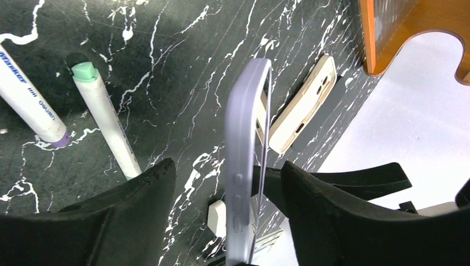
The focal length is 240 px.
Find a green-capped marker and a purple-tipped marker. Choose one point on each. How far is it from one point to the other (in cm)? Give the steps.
Green-capped marker: at (106, 119), depth ≈ 14.6 cm
Purple-tipped marker: at (30, 102), depth ≈ 11.6 cm
Offset in the image plane ≈ 2.3 cm
Depth offset = 14.6 − 11.6 = 3.0 cm
Distance = √(offset in the image plane² + depth offset²) = √(2.3² + 3.0²) = 3.8 cm
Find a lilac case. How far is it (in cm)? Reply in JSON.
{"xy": [244, 138], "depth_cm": 8.9}
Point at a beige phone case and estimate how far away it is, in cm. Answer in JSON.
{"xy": [302, 108], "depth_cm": 35.7}
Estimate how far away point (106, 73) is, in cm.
14.1
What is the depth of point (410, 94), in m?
0.642
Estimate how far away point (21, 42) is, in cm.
10.8
